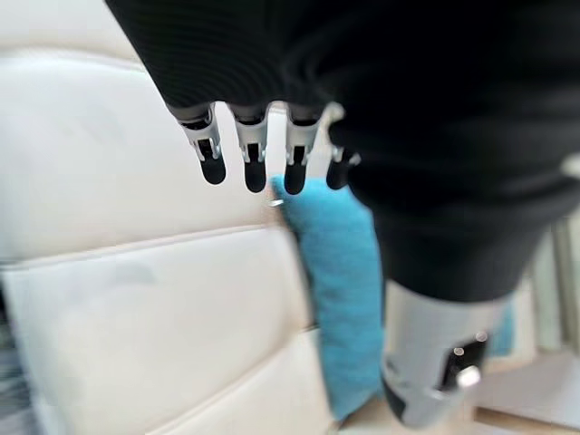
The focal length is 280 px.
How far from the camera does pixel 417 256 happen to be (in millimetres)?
64

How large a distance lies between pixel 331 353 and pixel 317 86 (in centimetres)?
46.1

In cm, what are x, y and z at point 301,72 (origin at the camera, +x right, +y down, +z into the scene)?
(0.1, -3.8, 6.6)

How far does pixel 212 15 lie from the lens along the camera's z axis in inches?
2.33

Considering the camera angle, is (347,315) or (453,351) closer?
(453,351)

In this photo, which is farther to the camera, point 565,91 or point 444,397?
point 444,397

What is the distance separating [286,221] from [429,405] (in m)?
0.369

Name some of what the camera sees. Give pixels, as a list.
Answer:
- blue cushion (340, 273)

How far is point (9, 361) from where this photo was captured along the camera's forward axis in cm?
24.2

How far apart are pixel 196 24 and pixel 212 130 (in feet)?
0.263

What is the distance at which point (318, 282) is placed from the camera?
1.475ft

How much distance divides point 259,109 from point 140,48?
0.059 metres

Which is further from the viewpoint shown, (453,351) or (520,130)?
(453,351)

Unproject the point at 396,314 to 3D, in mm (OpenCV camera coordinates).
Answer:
(26, 21, 74)

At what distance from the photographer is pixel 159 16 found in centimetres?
6.1

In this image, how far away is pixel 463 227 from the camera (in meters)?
0.056

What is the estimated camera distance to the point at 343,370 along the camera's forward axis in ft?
1.505

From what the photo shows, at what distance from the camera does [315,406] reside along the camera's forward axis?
44.8cm
